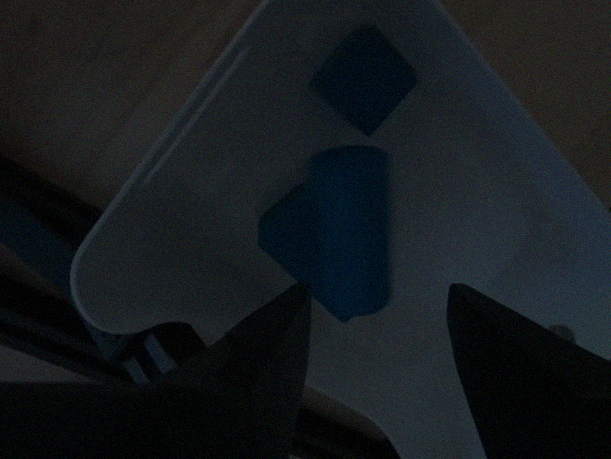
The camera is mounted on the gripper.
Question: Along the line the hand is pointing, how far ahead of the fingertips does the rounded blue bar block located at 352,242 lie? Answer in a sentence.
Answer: That'd be 7.4cm.

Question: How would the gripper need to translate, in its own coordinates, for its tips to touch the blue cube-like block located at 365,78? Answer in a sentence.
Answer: The move is 0.3cm to the left, 5.7cm up and 8.4cm forward.

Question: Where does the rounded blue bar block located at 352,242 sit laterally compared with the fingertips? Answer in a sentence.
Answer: I'd say 0.9cm to the left.

